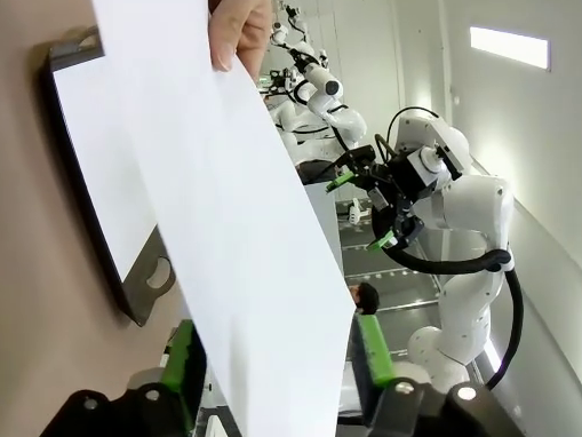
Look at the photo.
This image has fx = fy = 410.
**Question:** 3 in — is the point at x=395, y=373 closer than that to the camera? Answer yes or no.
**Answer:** No.

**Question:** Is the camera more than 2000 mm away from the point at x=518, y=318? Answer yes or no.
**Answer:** No.

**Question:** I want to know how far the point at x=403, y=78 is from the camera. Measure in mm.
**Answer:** 4744 mm.

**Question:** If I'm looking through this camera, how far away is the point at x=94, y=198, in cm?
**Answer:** The camera is 48.6 cm from the point at x=94, y=198.

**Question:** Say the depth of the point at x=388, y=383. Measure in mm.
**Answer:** 102 mm from the camera.

